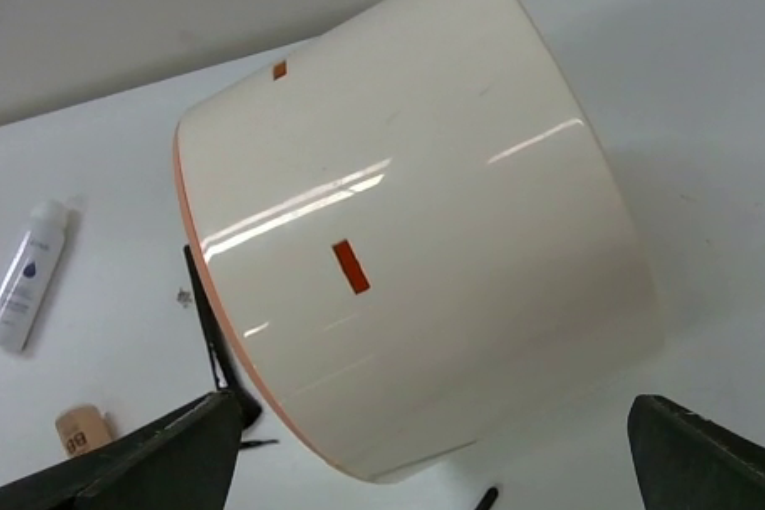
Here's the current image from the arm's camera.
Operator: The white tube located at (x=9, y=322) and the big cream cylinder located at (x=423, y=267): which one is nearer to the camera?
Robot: The big cream cylinder
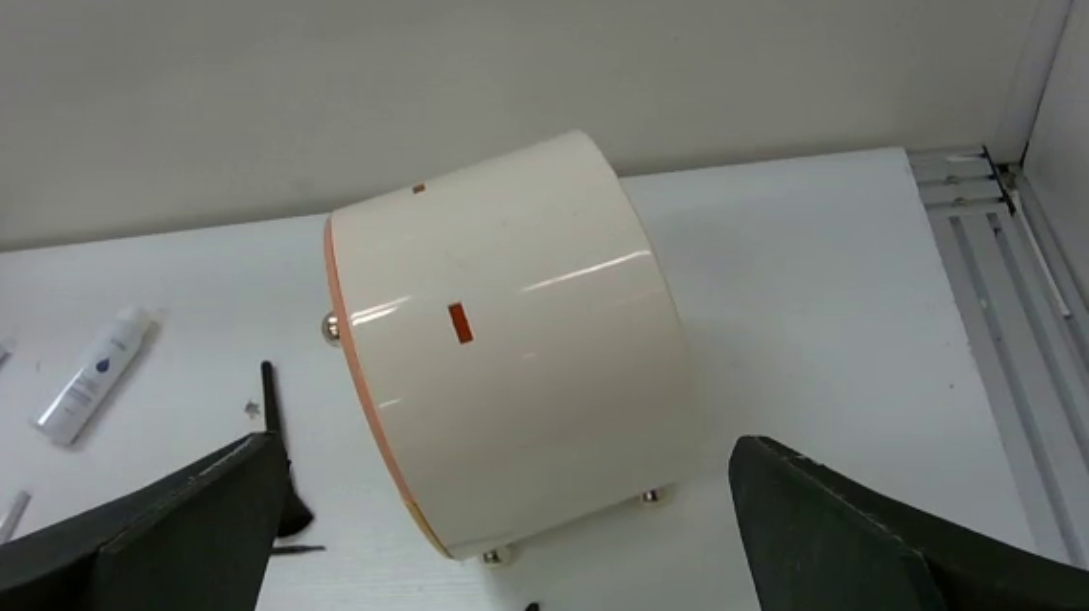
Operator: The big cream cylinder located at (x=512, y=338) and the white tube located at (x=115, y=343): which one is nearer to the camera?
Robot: The big cream cylinder
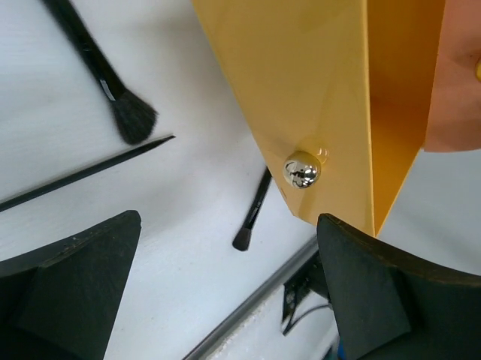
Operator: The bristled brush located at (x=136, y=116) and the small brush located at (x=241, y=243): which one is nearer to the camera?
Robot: The bristled brush
